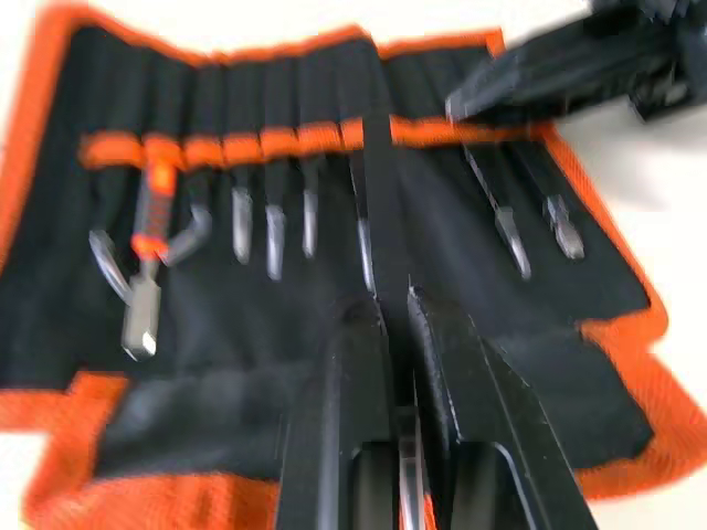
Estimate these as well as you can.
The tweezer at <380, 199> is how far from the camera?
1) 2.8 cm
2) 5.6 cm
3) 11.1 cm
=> 3) 11.1 cm
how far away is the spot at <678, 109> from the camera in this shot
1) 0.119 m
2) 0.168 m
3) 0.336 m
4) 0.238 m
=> 2) 0.168 m
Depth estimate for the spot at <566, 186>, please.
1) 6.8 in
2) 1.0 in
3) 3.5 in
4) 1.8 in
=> 1) 6.8 in
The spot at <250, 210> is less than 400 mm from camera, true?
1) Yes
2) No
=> 1) Yes
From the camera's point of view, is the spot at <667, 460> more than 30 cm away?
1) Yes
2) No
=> 2) No
